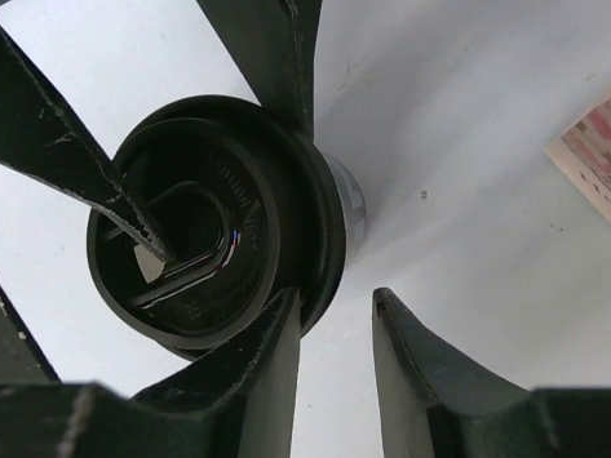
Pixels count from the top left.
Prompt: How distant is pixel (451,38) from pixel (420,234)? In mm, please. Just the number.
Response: 90

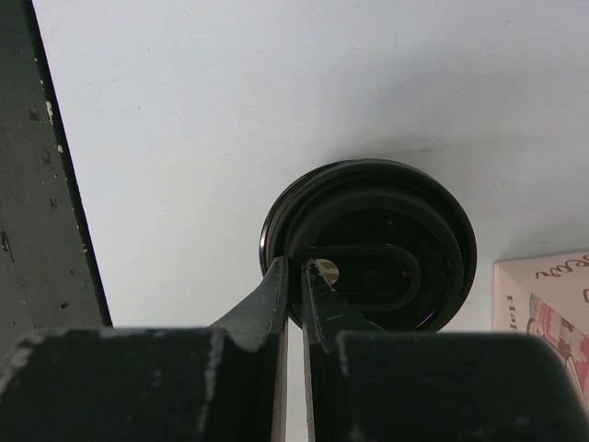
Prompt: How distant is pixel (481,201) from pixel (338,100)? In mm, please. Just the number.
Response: 119

